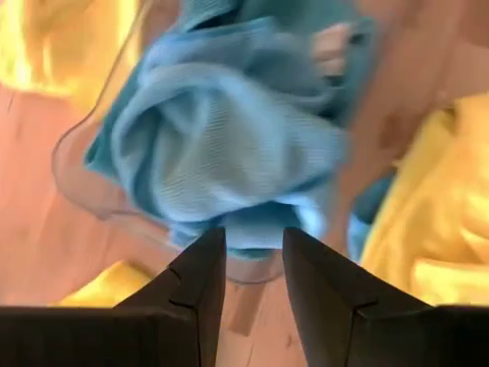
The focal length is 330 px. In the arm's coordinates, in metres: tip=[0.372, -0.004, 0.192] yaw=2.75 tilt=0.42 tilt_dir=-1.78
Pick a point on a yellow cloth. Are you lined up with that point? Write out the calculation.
Yellow cloth: pixel (457, 248)
Where the gripper would land: (258, 227)
Offset right in the picture: about 0.160 m
Offset up in the picture: about -0.021 m
Picture right, in the arm's axes = (cos(yaw), sin(yaw)) = (cos(2.75), sin(2.75)) = (-0.924, 0.382)
Picture up, in the arm's axes = (-sin(yaw), cos(yaw)) = (-0.382, -0.924)
Move = offset right * picture right + offset up * picture up = 0.160 * (-0.924, 0.382) + (-0.021) * (-0.382, -0.924) = (-0.140, 0.081) m
Target = tip + move = (0.372, -0.004) + (-0.140, 0.081) = (0.232, 0.077) m
Distance to move = sqrt((-0.140)^2 + 0.081^2) = 0.162 m
Lined up (within 0.02 m)? 0.162 >= 0.02, so no
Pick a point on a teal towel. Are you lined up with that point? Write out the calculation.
Teal towel: pixel (218, 147)
Where the gripper would land: (258, 227)
Offset right in the picture: about -0.021 m
Offset up in the picture: about 0.046 m
Picture right, in the arm's axes = (cos(yaw), sin(yaw)) = (cos(2.75), sin(2.75)) = (-0.924, 0.382)
Picture up, in the arm's axes = (-sin(yaw), cos(yaw)) = (-0.382, -0.924)
Move = offset right * picture right + offset up * picture up = -0.021 * (-0.924, 0.382) + 0.046 * (-0.382, -0.924) = (0.002, -0.051) m
Target = tip + move = (0.372, -0.004) + (0.002, -0.051) = (0.374, -0.055) m
Distance to move = sqrt(0.002^2 + (-0.051)^2) = 0.051 m
Lined up (within 0.02 m)? 0.051 >= 0.02, so no
